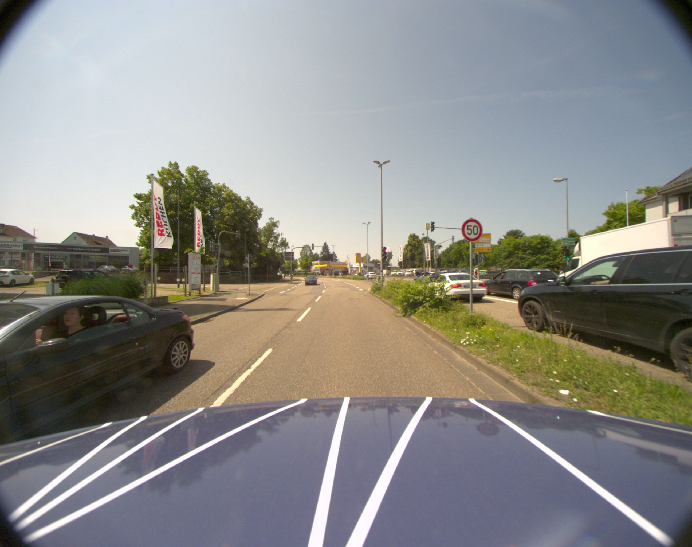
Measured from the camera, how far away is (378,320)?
8.33 meters

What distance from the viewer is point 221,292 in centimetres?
2088

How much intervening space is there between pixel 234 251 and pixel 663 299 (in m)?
49.0

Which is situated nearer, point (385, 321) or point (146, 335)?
point (146, 335)

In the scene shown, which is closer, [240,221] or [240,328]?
[240,328]

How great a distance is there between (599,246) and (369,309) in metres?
12.1

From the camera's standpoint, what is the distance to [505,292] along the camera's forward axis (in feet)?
39.3

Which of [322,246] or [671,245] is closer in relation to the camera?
[671,245]

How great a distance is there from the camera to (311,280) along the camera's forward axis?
109ft

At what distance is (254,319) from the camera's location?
9.42 meters

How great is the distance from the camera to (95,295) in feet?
29.0

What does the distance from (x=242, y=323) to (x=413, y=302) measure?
237 inches

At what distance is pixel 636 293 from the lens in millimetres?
3621

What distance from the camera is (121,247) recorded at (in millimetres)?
59077

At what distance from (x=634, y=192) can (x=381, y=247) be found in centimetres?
3658

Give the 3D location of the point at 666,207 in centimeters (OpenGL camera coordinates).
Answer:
(2718, 583, -2070)

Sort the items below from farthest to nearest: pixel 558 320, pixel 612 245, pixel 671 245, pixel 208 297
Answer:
pixel 208 297 → pixel 612 245 → pixel 671 245 → pixel 558 320

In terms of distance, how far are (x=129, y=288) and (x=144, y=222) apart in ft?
122

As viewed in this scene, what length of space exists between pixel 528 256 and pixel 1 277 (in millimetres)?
71993

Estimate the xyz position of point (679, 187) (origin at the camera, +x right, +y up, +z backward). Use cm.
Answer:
(2637, 706, -1929)

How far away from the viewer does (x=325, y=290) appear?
24.1 meters

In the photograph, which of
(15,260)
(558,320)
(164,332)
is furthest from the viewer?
(15,260)

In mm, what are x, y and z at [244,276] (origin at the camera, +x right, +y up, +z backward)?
(-20577, -142, -48831)
